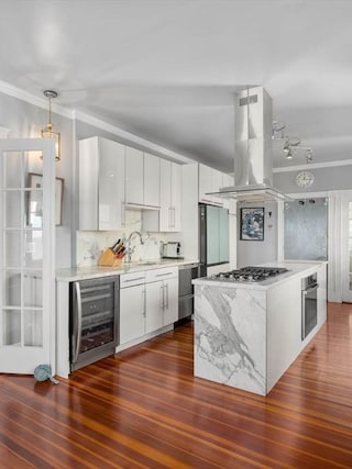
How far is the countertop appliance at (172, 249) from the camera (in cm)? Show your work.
Opposite edges: (160, 250), (180, 250)
Physical span ≈ 31.2 cm
Apparent span = 180 - 160 = 20 px
Focal length ≈ 350 px
Distance = focal length · physical span / apparent span = 350 · 31.2 / 20 = 546.0 cm
